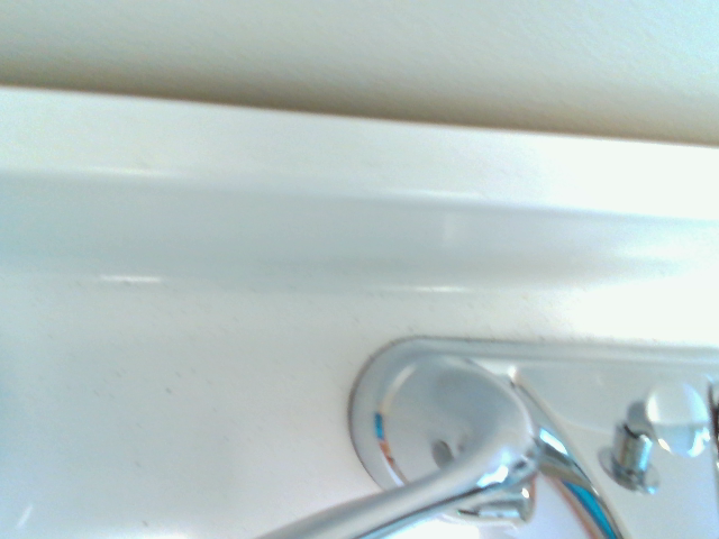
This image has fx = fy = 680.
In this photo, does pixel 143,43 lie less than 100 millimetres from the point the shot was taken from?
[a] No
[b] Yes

[a]

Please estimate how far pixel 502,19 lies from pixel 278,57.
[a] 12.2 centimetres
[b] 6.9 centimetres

[a]

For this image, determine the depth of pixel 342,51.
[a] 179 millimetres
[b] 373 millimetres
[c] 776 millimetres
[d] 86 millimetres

[b]

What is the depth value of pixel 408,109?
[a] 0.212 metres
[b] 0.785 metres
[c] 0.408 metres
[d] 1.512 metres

[c]

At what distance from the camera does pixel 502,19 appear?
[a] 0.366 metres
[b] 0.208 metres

[a]

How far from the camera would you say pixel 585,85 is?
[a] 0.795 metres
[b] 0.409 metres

[b]

